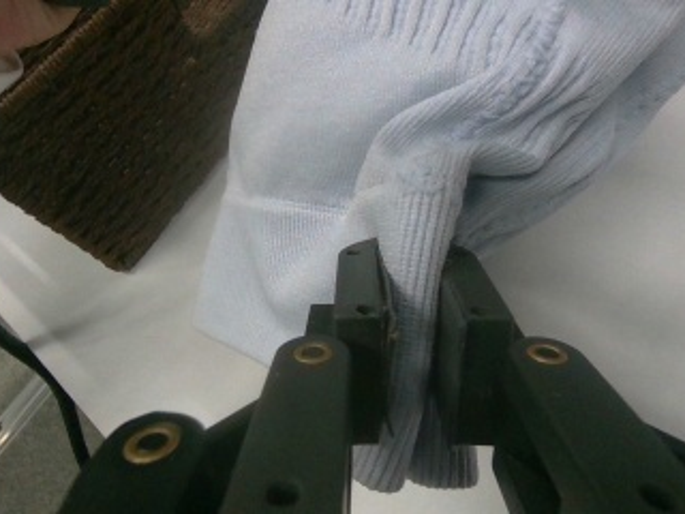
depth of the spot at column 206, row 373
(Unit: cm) 26 cm.
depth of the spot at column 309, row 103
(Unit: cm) 13 cm.
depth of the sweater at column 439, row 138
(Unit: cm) 10 cm.
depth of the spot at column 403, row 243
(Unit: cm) 9 cm.
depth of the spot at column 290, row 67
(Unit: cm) 14 cm.
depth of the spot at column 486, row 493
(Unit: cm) 18 cm.
